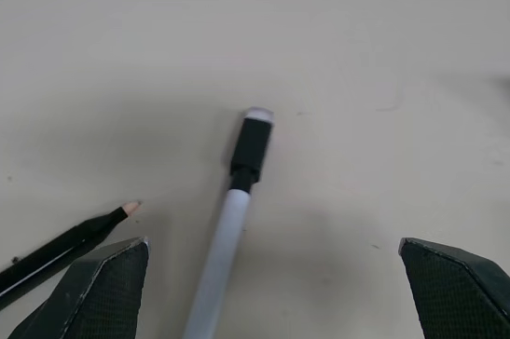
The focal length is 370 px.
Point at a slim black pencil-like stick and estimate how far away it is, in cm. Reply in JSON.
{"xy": [47, 263], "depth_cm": 13.8}
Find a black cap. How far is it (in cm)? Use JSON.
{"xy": [251, 147], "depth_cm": 15.6}
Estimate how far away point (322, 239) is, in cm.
13.9
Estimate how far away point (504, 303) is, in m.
0.066
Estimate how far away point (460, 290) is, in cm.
7.5
